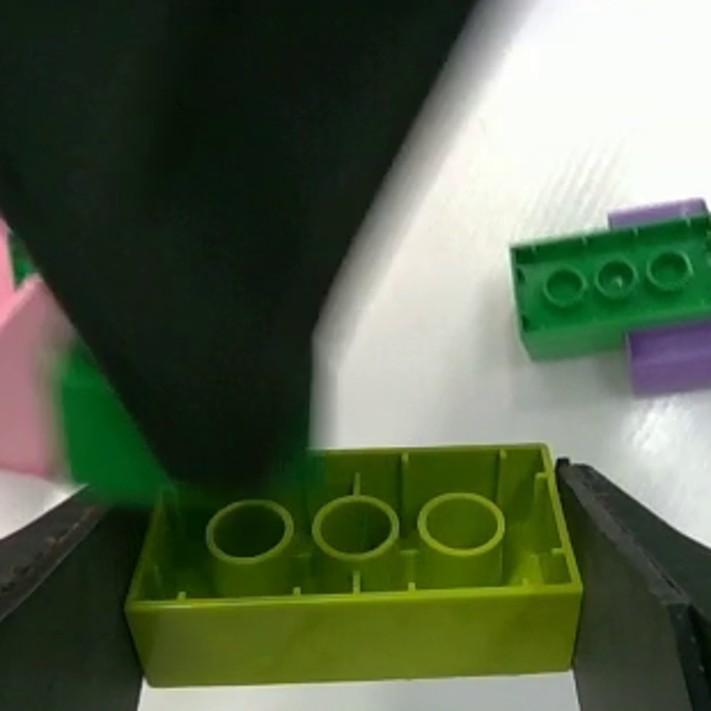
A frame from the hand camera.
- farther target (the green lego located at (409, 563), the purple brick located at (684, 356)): The purple brick.
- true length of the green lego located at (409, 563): 6 cm.
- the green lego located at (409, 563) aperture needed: 3 cm.
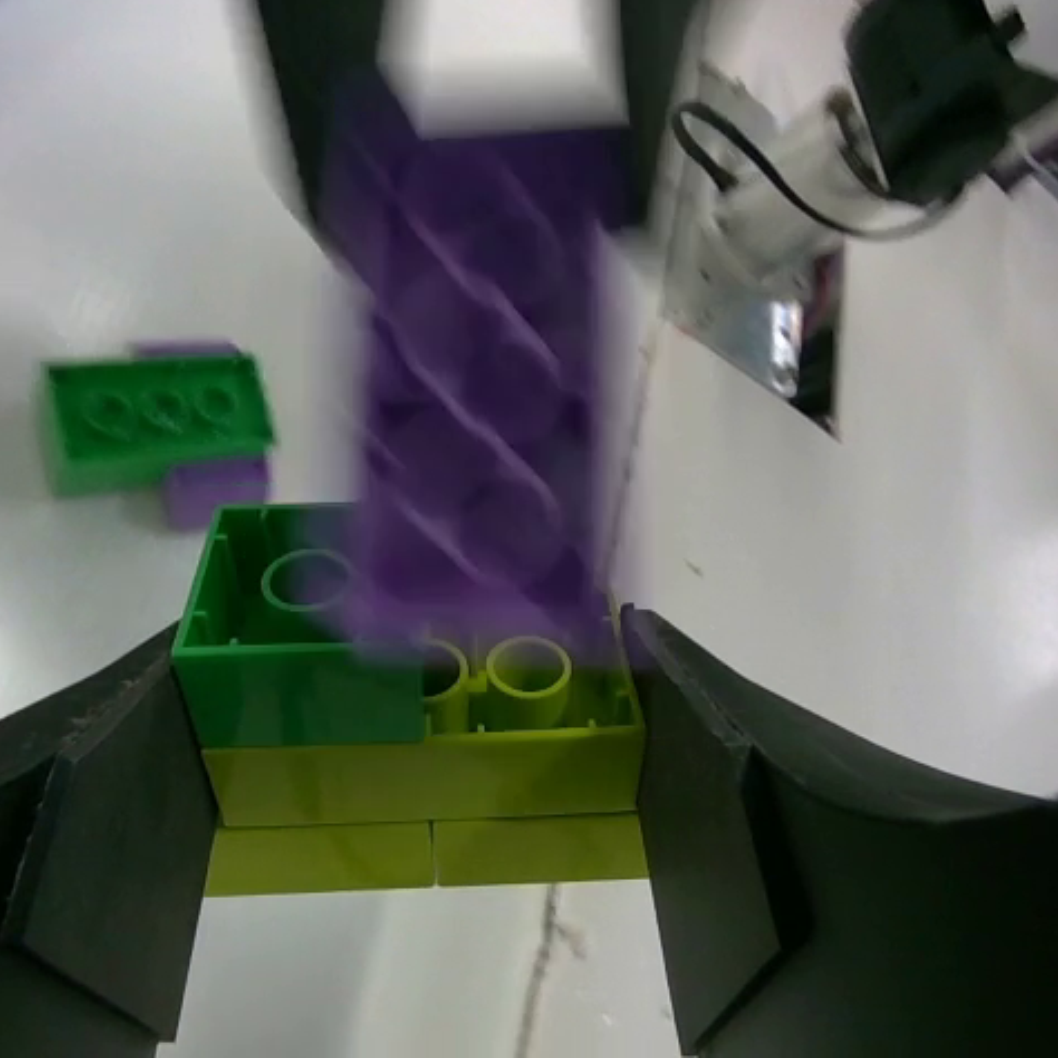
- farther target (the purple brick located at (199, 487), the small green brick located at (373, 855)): The purple brick.
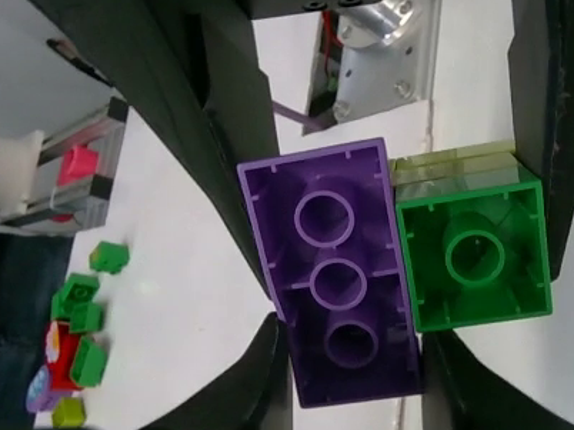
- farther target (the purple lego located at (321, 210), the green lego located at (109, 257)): The green lego.
